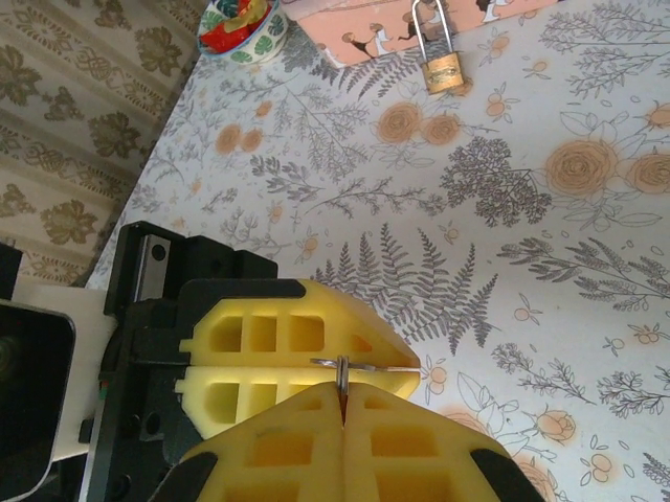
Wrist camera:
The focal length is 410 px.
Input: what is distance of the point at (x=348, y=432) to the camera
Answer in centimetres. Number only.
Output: 6.9
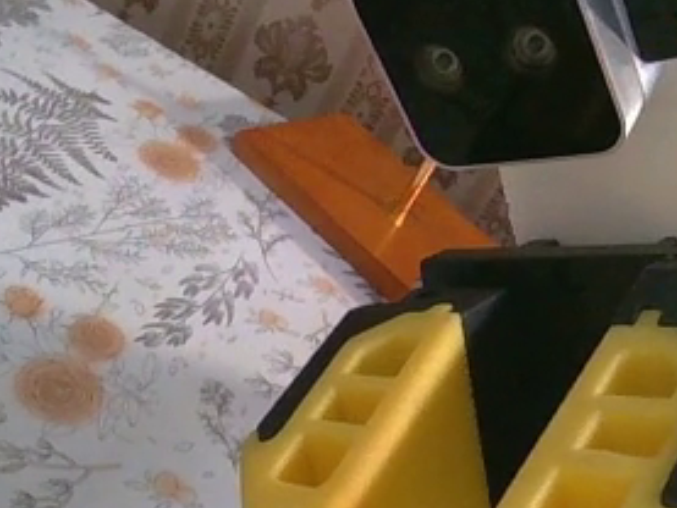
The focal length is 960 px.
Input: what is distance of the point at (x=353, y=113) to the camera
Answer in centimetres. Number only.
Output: 77.5
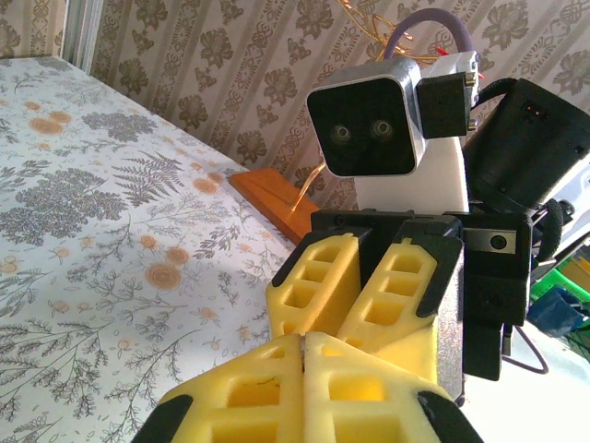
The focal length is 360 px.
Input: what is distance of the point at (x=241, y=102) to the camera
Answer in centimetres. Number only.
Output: 71.6
